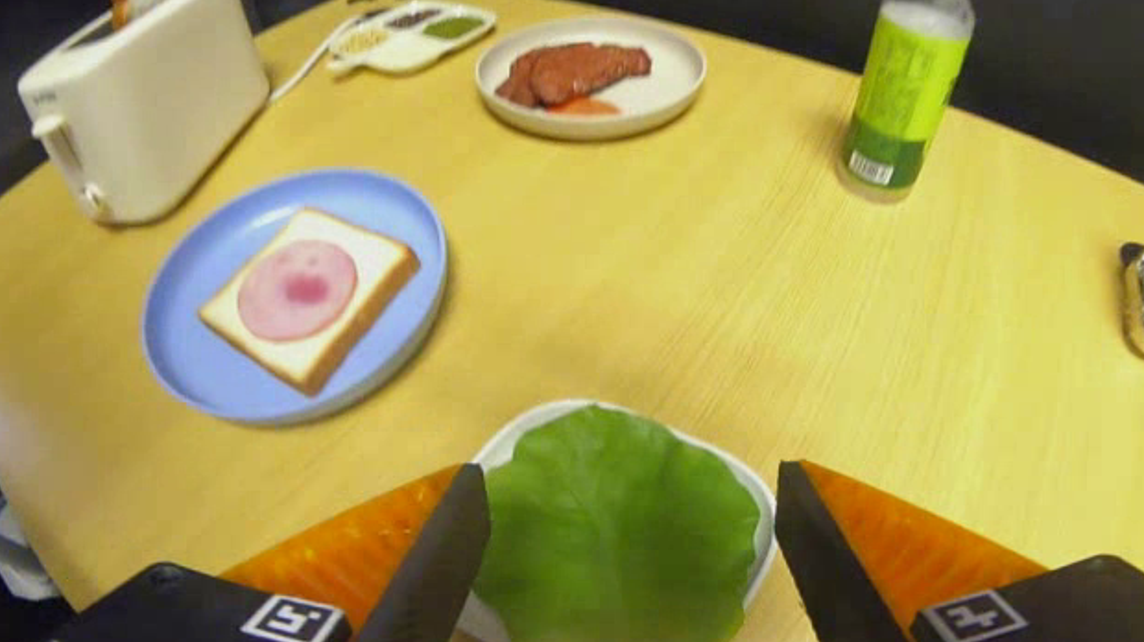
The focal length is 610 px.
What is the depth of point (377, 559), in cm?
9.1
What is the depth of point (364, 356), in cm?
29.1
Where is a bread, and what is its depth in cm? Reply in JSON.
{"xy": [238, 314], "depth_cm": 28.2}
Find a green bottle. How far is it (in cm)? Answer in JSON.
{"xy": [929, 10], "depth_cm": 31.4}
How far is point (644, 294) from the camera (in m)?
0.348
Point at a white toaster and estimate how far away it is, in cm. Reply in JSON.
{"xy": [141, 93], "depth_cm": 31.8}
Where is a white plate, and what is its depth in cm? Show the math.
Position in the image: (650, 96)
Edge pixels: (476, 78), (703, 78)
Size in pixels = 703 - 476 = 227 px
Real size ≈ 20.4 cm
Depth = focal length · real size / size in pixels = 610 · 20.4 / 227 = 54.8 cm
